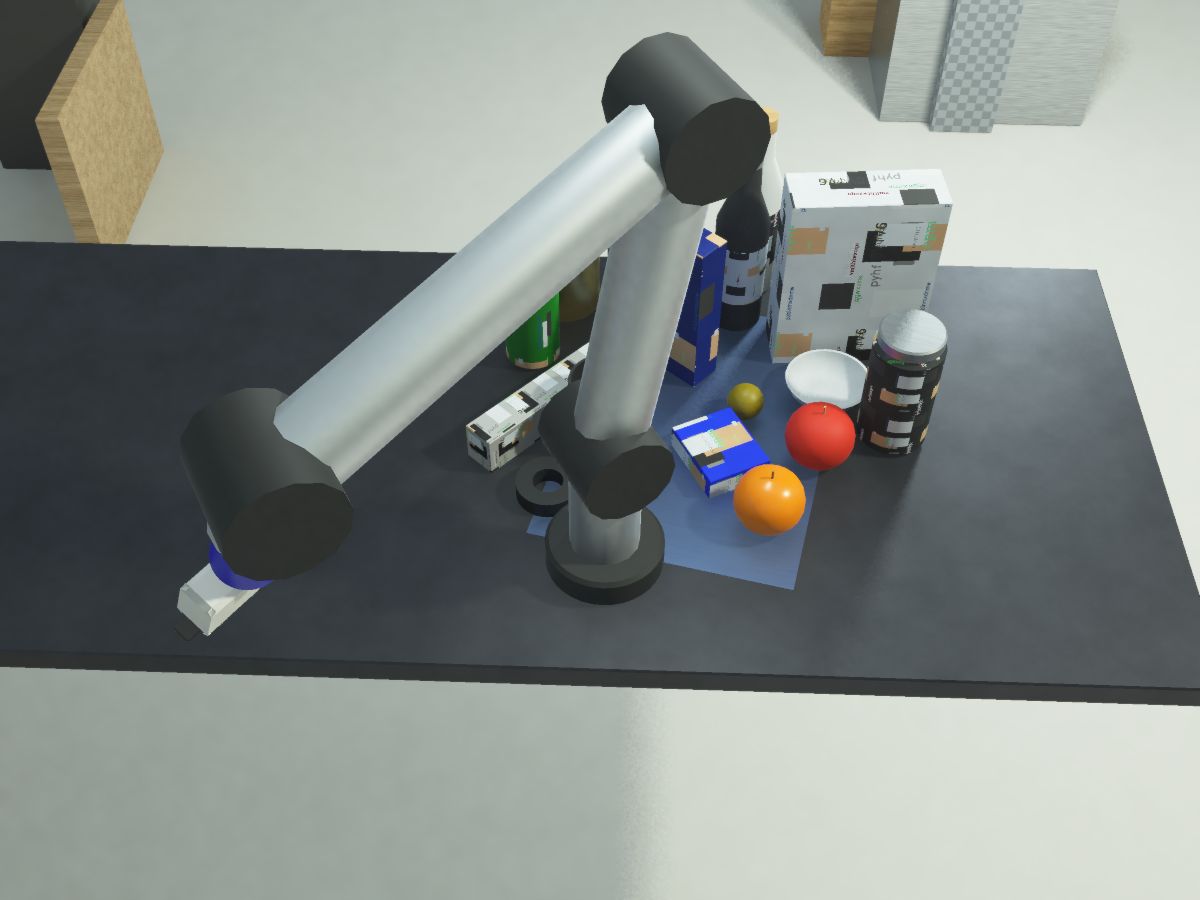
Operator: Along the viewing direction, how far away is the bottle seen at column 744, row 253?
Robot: 152 centimetres.
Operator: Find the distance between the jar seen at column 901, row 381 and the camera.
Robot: 139 centimetres.
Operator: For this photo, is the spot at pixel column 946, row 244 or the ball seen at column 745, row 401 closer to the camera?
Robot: The ball seen at column 745, row 401.
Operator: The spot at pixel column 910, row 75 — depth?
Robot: 321 centimetres.
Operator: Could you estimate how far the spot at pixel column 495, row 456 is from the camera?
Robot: 144 centimetres.
